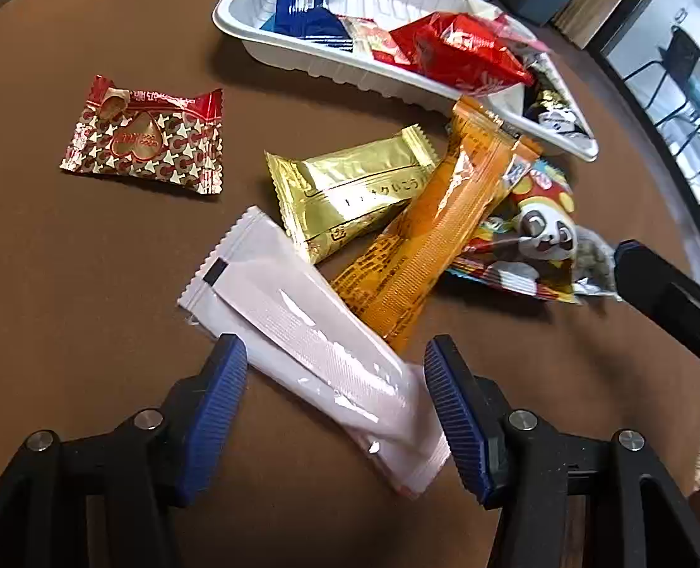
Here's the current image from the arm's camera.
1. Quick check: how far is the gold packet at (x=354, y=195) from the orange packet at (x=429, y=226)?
Best guess: 3.3 centimetres.
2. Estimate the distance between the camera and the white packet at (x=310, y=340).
Roughly 12.5 centimetres from the viewpoint.
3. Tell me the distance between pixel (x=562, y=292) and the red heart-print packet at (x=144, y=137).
19.5 centimetres or so.
